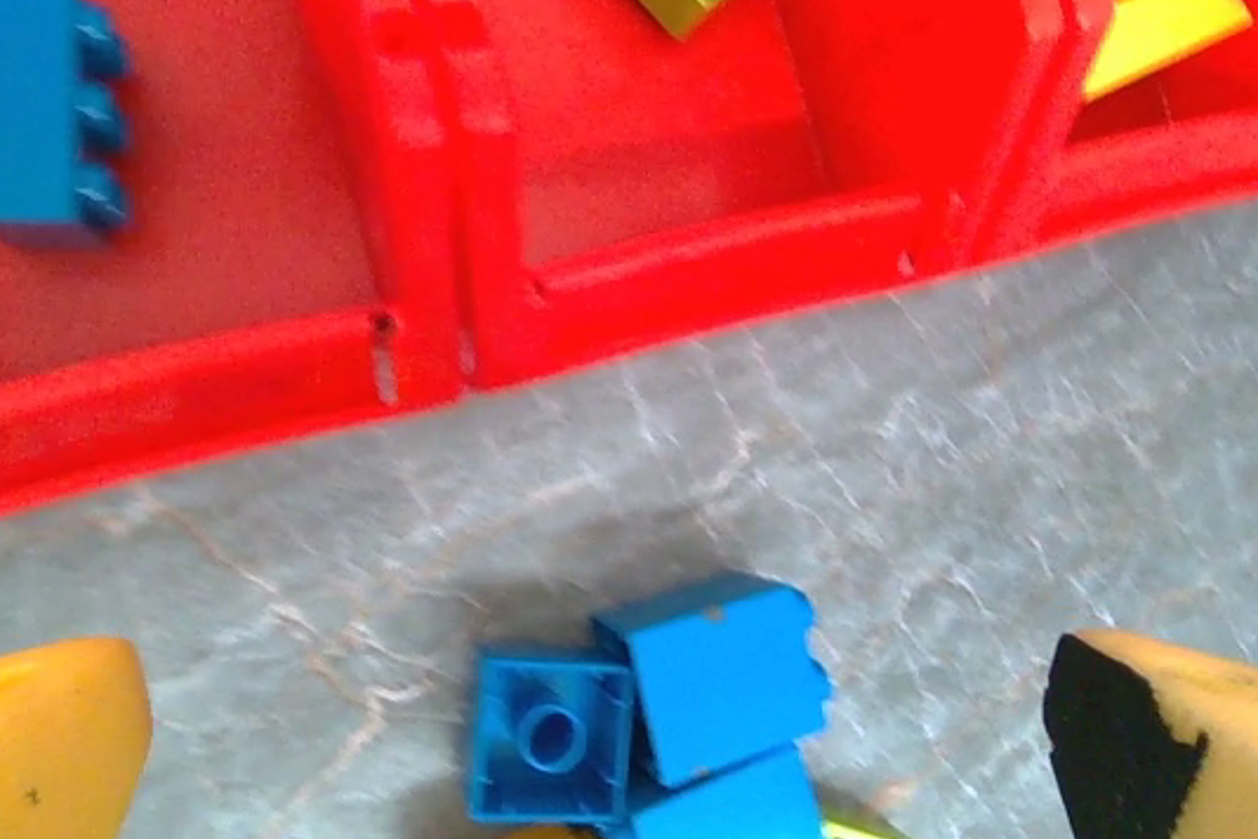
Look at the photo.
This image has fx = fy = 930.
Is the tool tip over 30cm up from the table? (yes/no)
no
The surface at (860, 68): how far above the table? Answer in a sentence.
Its height is 2.8cm.
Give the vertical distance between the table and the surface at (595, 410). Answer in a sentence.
Its height is 0.0cm.
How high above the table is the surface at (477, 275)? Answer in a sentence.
Its height is 5.8cm.
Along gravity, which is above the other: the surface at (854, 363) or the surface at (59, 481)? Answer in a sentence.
It's the surface at (59, 481).
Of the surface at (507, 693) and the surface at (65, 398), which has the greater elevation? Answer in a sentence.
It's the surface at (65, 398).
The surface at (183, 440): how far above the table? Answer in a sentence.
Its height is 3.4cm.
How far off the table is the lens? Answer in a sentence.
It's 21.8cm up.
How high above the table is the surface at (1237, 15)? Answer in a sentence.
It's 3.5cm up.
